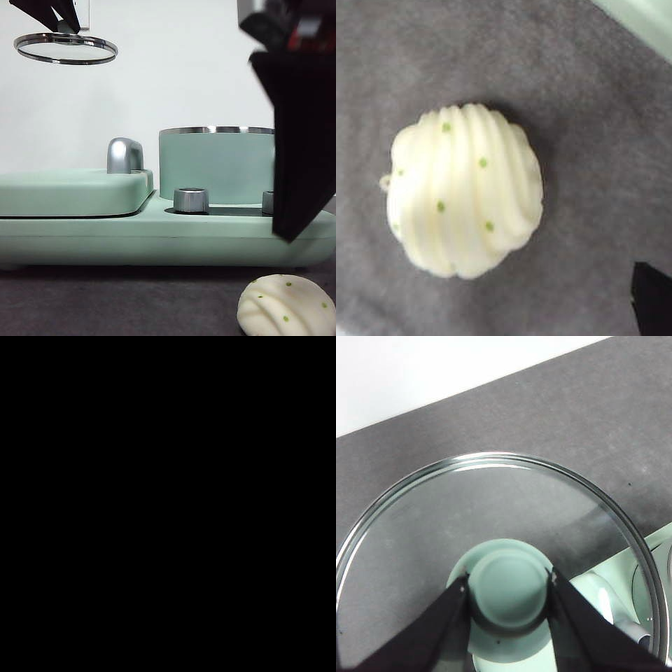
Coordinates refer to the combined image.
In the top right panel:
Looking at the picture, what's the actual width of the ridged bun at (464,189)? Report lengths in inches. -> 2.1 inches.
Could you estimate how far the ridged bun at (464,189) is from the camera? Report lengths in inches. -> 6.2 inches.
